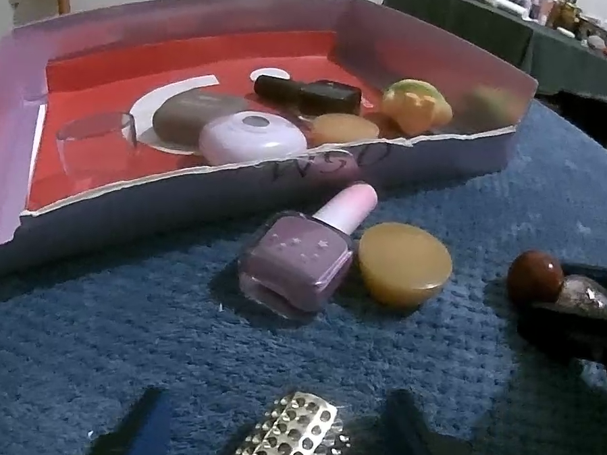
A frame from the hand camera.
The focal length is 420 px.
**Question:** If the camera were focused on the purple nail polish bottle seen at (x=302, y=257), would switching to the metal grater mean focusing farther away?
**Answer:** no

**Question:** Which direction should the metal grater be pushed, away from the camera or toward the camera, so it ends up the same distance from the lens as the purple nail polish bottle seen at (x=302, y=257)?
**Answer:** away from the camera

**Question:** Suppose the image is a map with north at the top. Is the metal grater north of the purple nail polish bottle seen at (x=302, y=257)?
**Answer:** no

